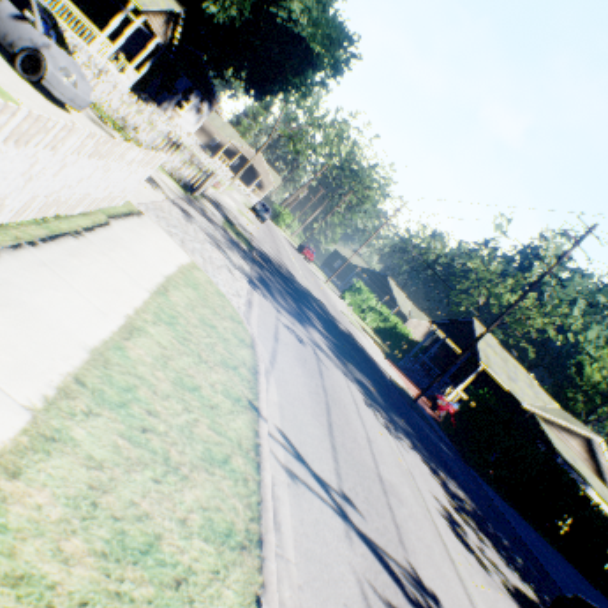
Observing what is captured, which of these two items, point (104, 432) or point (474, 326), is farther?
point (474, 326)

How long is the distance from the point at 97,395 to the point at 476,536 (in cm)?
1088

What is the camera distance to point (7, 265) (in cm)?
480

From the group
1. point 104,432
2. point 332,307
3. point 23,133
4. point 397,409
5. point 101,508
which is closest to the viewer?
point 101,508

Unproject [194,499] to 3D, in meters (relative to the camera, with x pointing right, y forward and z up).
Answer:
(-0.80, 4.17, -1.44)

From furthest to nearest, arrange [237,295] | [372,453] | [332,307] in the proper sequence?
[332,307] → [237,295] → [372,453]

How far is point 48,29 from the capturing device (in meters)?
13.5

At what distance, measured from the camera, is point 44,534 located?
2795 mm

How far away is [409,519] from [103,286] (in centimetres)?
614

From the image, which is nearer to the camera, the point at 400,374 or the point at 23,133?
the point at 23,133

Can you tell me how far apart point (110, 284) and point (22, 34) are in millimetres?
9919

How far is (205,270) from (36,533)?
30.9 ft

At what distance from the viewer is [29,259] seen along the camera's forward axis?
5.22 metres

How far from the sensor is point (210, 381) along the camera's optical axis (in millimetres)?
6491

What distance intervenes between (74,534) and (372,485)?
22.0ft

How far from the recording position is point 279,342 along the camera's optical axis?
12.3 metres

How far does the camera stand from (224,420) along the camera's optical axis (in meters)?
5.88

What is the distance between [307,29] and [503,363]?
87.0 ft

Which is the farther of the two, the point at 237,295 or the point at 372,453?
the point at 237,295

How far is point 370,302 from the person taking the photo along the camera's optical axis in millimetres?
60081

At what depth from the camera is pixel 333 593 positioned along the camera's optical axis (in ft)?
16.5

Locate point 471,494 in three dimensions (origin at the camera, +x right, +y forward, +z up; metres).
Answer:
(5.21, 17.54, -5.92)

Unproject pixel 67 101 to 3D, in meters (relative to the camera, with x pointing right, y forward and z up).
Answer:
(-5.71, 13.67, 4.91)
